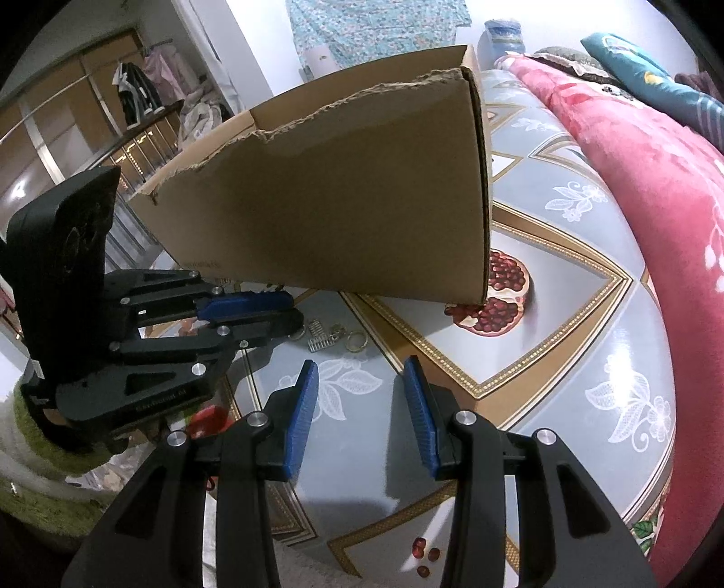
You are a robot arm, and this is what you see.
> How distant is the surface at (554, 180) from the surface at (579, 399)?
168 millimeters.
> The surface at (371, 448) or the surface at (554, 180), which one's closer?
The surface at (371, 448).
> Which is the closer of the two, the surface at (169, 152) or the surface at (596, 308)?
The surface at (596, 308).
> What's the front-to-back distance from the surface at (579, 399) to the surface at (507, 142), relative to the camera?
137 millimeters.
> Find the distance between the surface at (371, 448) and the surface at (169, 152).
3042 millimeters.
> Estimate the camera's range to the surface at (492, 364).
117 millimeters.
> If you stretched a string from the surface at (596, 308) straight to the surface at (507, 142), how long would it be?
208 millimeters.
